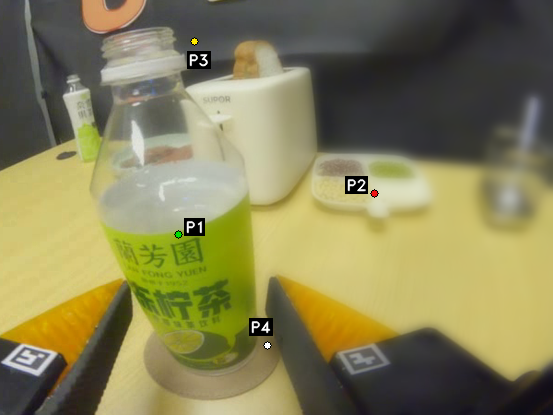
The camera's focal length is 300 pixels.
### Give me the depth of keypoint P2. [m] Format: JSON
{"estimate_m": 0.34}

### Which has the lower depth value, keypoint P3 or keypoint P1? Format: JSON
{"estimate": "keypoint P1"}

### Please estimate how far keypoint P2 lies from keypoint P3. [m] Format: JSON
{"estimate_m": 0.53}

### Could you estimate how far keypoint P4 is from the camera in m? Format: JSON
{"estimate_m": 0.19}

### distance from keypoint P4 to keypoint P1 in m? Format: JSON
{"estimate_m": 0.14}

